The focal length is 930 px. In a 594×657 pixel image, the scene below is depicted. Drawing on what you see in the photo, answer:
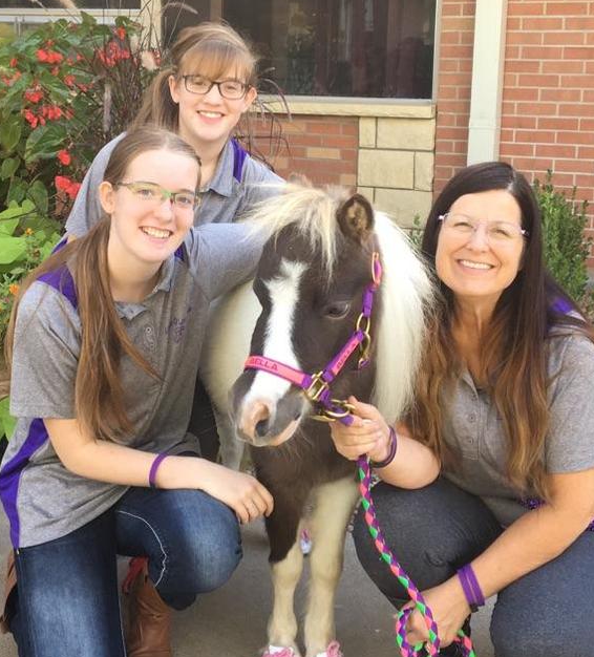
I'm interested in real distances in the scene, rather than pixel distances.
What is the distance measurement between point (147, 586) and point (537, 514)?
1103mm

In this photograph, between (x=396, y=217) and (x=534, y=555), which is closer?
(x=534, y=555)

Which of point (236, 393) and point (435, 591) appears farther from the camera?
point (435, 591)

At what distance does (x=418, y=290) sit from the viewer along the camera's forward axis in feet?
7.43

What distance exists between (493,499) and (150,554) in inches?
36.1

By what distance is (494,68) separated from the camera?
596 cm

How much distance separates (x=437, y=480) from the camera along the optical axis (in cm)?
248

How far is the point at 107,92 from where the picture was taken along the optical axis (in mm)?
4112

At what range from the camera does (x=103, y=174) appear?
2.59m

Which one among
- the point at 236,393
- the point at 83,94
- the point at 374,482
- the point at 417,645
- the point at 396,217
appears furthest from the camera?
the point at 396,217

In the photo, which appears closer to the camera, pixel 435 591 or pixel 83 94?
pixel 435 591

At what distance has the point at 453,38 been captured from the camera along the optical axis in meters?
6.16

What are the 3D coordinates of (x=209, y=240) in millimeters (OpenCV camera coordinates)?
(-241, -241, 2569)

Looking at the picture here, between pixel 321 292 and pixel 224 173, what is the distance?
39.4 inches

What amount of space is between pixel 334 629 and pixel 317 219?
1.21 m

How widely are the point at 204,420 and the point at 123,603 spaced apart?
0.61 m

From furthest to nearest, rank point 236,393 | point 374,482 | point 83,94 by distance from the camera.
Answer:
point 83,94
point 374,482
point 236,393

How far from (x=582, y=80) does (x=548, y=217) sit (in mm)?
1700

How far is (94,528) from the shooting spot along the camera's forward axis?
2428 millimetres

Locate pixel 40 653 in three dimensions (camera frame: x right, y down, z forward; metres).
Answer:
(-0.62, 0.78, 2.24)

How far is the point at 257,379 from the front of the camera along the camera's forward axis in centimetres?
191

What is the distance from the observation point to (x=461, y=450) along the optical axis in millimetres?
2386

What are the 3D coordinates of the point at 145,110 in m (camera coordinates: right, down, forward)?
(-0.49, -0.70, 3.04)
